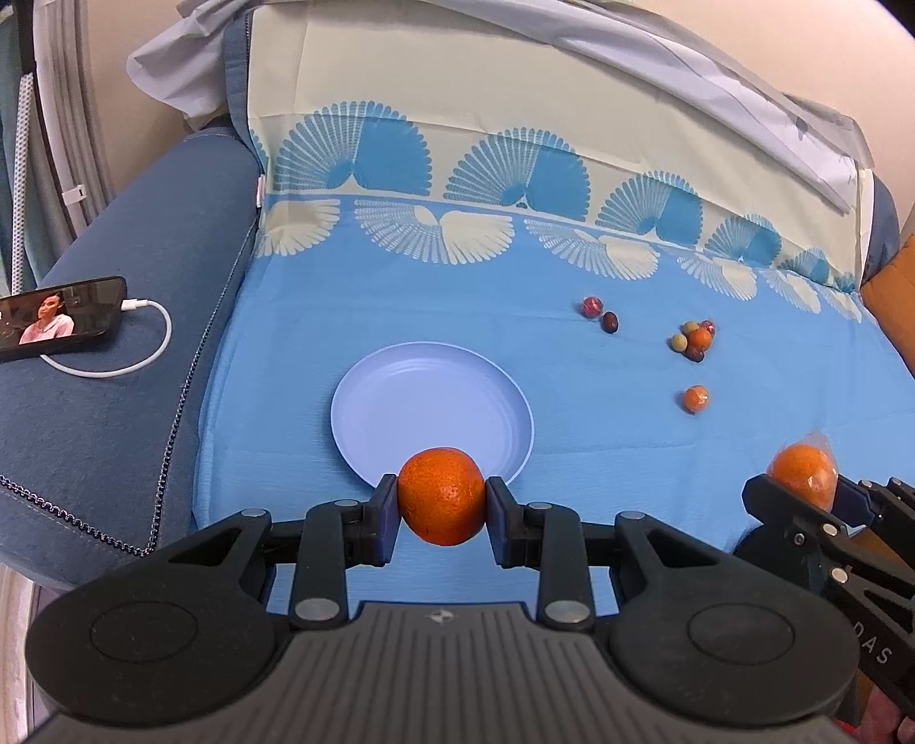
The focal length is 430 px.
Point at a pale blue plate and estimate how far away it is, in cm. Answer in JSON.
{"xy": [414, 396], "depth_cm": 44.9}
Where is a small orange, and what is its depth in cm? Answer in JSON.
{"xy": [700, 337], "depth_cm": 56.9}
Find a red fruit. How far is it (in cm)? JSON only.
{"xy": [592, 305], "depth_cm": 58.1}
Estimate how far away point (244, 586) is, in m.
0.066
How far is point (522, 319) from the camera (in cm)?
57.1
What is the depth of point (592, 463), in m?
0.428
